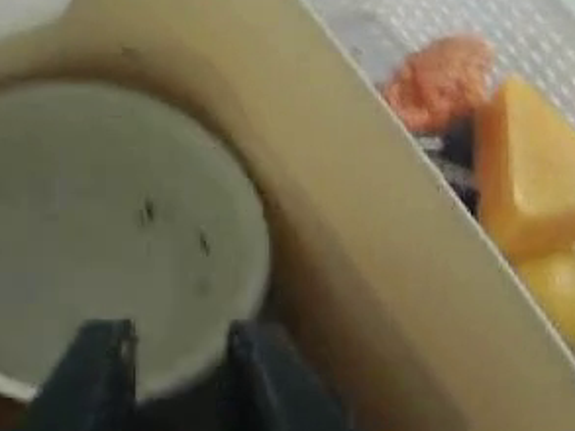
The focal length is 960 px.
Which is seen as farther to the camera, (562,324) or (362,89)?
(562,324)

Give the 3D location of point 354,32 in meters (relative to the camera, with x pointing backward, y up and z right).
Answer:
(-0.479, 0.091, 0.033)

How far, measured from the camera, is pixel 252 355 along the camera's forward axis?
10.6 cm

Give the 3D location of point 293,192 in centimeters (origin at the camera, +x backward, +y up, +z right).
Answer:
(-34.6, 0.8, 0.2)

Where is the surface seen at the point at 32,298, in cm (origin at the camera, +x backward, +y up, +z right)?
(-36.1, -3.2, -9.6)

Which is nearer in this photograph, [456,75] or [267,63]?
[267,63]

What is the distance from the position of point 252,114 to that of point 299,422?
260mm

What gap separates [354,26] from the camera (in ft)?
1.576

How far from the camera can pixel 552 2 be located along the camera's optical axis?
41.5cm

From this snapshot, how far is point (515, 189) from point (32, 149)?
0.179 metres

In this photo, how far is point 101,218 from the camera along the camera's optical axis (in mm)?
376

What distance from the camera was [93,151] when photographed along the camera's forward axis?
0.368 meters

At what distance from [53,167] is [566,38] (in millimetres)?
218

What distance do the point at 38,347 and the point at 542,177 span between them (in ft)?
0.639

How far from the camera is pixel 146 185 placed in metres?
0.371

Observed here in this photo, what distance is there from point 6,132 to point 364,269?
0.138 m

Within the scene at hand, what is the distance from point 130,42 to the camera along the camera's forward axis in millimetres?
357

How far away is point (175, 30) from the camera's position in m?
0.346

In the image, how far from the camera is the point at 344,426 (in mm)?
94

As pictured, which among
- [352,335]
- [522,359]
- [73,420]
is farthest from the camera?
[352,335]

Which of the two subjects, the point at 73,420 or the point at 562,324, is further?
the point at 562,324

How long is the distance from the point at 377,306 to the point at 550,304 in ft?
0.275

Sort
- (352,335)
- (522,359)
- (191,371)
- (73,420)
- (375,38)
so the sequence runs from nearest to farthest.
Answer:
(73,420), (522,359), (191,371), (352,335), (375,38)
